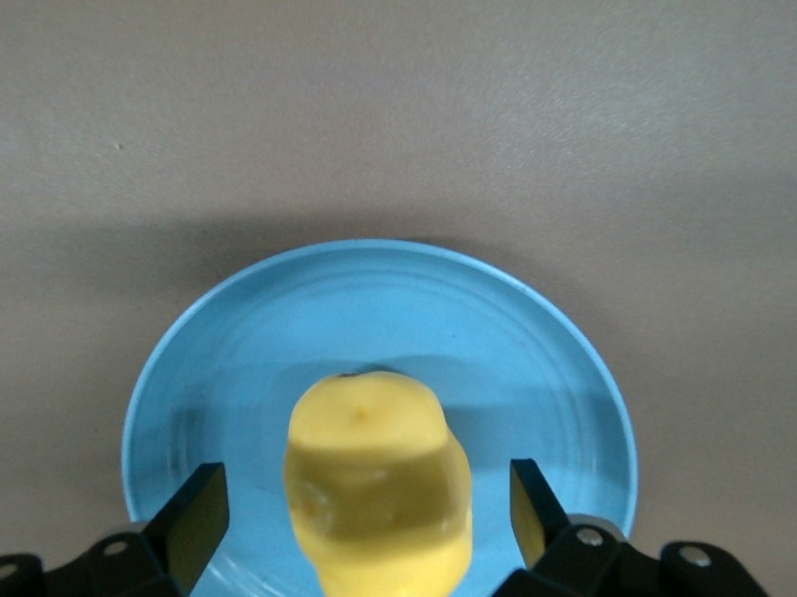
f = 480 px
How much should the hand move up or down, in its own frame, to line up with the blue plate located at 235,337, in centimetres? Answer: up: 4.3cm
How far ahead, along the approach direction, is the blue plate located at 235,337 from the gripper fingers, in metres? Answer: 0.023m
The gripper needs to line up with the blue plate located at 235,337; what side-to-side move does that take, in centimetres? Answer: left: 5.1cm
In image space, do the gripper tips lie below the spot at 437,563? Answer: no
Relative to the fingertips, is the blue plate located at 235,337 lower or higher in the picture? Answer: higher
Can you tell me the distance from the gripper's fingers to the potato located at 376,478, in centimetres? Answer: 2.6cm
